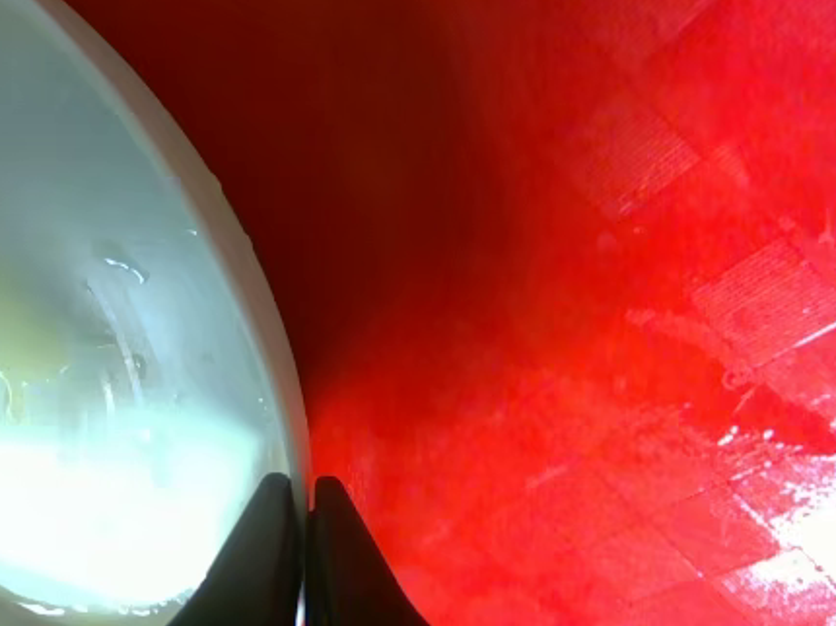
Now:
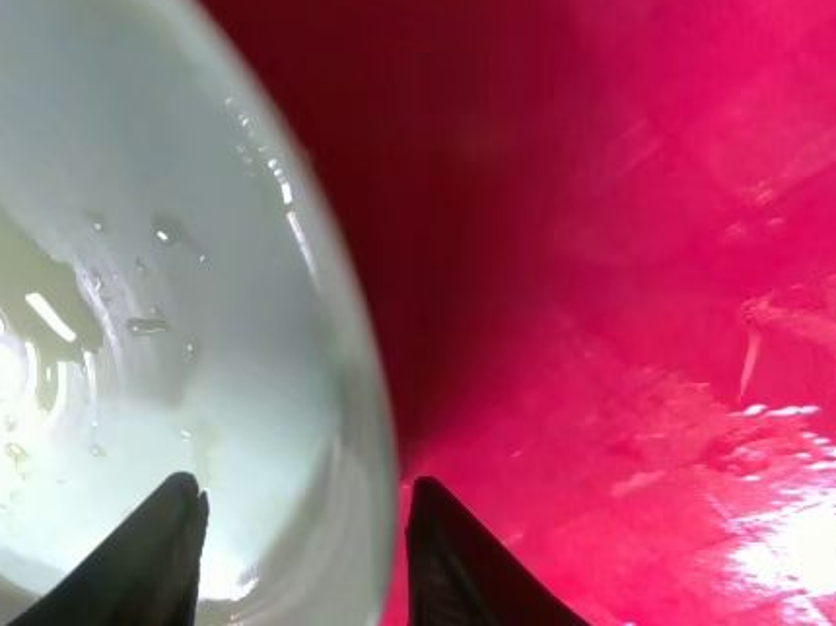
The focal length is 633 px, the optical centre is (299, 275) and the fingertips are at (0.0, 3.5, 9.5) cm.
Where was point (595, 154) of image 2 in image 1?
[476, 174]
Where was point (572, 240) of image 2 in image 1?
[464, 253]
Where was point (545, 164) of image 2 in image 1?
[433, 184]
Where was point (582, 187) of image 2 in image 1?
[469, 204]
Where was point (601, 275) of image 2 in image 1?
[493, 285]
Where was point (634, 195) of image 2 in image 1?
[513, 211]
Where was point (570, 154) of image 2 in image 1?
[454, 174]
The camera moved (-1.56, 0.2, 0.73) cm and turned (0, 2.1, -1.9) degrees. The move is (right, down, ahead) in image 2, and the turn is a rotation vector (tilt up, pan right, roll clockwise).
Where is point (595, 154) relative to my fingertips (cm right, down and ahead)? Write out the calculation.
Same point in image 1: (476, 174)
Lens distortion: small
Without the rotation = (476, 174) rotated by (0, -2.1, 1.9) degrees = (454, 180)
Disparity in x = 454 - 595 = -141 px
Pixels from centre = 454 - 299 = 155 px
Depth = (focal length * move right - pixels from centre * move ahead) / disparity = (633 * (-1.56) - 155 * 0.73) / (-141) = (-987.48 - 113.15) / (-141) = -1100.63 / (-141) = 7.8 cm
Right of the camera = (x - centre x) * depth / focal length = (595 - 299) * 7.8 / 633 = 3.6 cm
Down from the camera = (y - centre y) * depth / focal length = (154 - 275) * 7.8 / 633 = -1.5 cm
Offset = (right, down, depth) - fingertips = (3.6, -1.5, 7.8) - (0.0, 3.5, 9.5) = (3.6, -5.0, -1.7) cm
If I closed now, would that point be between the fingertips? no
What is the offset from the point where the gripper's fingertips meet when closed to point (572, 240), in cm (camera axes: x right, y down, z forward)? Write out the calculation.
Same point in image 1: (464, 253)
Lens distortion: small
Without the rotation = (464, 253) rotated by (0, -2.1, 1.9) degrees = (440, 258)
Disparity in x = 440 - 572 = -132 px
Pixels from centre = 440 - 299 = 141 px
Depth = (focal length * move right - pixels from centre * move ahead) / disparity = (633 * (-1.56) - 141 * 0.73) / (-132) = (-987.48 - 102.93) / (-132) = -1090.41 / (-132) = 8.3 cm
Right of the camera = (x - centre x) * depth / focal length = (572 - 299) * 8.3 / 633 = 3.6 cm
Down from the camera = (y - centre y) * depth / focal length = (240 - 275) * 8.3 / 633 = -0.5 cm
Offset = (right, down, depth) - fingertips = (3.6, -0.5, 8.3) - (0.0, 3.5, 9.5) = (3.6, -4.0, -1.2) cm
If I closed now, would that point be between the fingertips? no
